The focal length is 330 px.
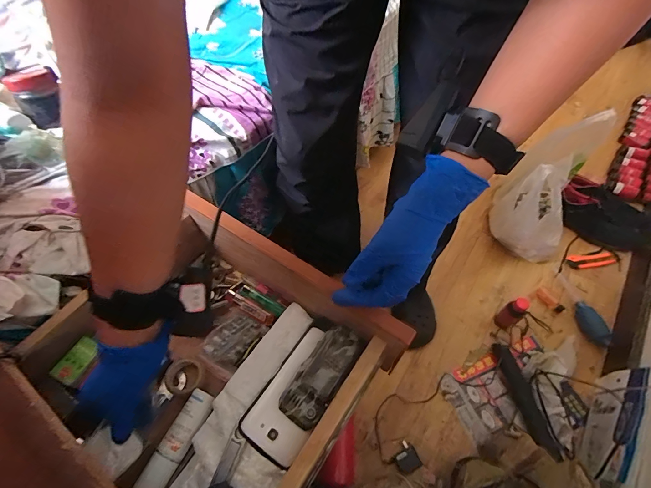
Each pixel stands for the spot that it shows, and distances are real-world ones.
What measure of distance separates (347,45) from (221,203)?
13.72 inches

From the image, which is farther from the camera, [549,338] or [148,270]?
[549,338]

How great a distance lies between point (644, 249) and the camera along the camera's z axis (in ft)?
2.93

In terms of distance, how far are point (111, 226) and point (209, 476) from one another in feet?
1.00

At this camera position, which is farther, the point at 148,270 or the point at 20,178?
the point at 20,178

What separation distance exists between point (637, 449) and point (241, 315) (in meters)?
0.71

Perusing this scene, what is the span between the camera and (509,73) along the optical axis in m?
0.25

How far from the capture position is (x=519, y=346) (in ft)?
2.68

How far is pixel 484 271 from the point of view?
934 millimetres

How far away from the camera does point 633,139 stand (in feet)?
3.84

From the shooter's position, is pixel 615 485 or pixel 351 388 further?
pixel 615 485

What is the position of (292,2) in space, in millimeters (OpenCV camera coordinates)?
(-41, -294, 398)

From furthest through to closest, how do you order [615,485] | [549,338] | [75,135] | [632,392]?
[549,338] → [632,392] → [615,485] → [75,135]

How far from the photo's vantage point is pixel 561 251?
948mm

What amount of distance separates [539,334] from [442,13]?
0.78 m

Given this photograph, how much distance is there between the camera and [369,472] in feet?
2.24

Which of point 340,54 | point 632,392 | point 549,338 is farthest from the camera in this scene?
point 549,338

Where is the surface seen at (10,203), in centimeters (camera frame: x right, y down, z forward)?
(-44.6, -5.7, 46.2)

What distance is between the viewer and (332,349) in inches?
15.77

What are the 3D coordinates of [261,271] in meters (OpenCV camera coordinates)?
(-0.094, 0.041, 0.480)

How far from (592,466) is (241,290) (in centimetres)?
71.0

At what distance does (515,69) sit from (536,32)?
2.5 centimetres

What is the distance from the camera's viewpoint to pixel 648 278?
80.5cm
